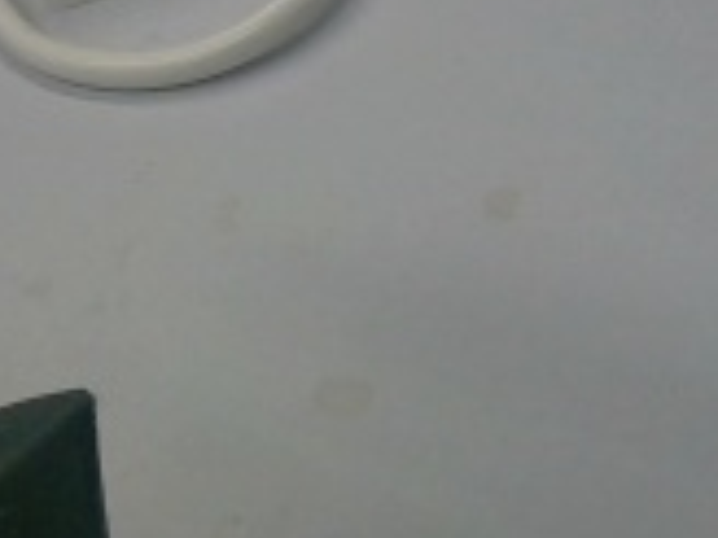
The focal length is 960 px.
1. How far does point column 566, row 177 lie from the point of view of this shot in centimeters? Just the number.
15.8
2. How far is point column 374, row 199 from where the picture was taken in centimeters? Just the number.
16.5
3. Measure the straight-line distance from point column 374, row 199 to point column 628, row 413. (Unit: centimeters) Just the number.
5.9
